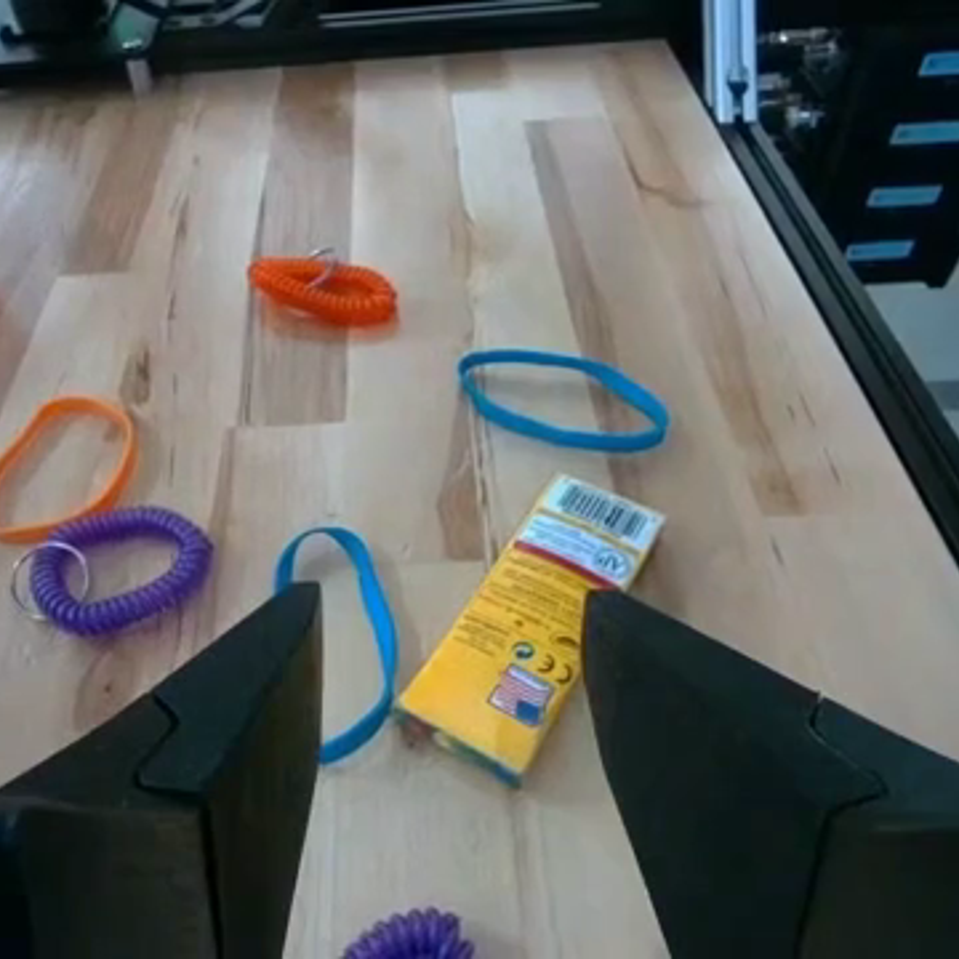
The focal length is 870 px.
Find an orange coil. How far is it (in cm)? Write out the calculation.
Location: (352, 302)
Endpoints: (250, 277), (394, 304)
Size in pixels = sqrt((394 - 250)^2 + (304 - 277)^2) = 147 px
Actual size: about 6.1 cm
Distance = focal length * actual size / size in pixels = 870 * 6.1 / 147 = 36.1 cm
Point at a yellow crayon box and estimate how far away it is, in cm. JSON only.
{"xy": [483, 696], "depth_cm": 22.0}
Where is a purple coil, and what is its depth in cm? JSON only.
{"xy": [91, 616], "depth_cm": 25.1}
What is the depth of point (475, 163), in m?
0.424
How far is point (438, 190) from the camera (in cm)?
40.9
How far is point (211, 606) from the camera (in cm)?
26.1
